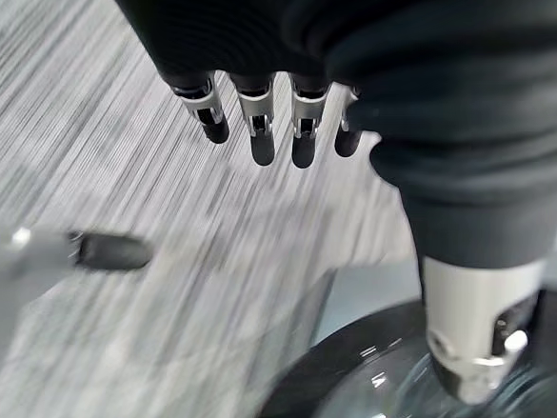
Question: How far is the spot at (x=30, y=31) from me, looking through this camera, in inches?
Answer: From the lens, the spot at (x=30, y=31) is about 20.7 in away.

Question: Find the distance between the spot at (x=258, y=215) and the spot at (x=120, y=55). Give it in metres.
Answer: The real-world distance between the spot at (x=258, y=215) and the spot at (x=120, y=55) is approximately 0.393 m.

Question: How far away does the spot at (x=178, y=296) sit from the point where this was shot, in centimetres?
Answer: The range from the camera to the spot at (x=178, y=296) is 55.0 cm.

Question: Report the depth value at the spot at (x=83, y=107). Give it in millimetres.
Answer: The distance from the camera to the spot at (x=83, y=107) is 541 mm.

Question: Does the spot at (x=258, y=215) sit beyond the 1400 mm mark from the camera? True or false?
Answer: False

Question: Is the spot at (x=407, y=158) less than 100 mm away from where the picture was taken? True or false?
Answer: True

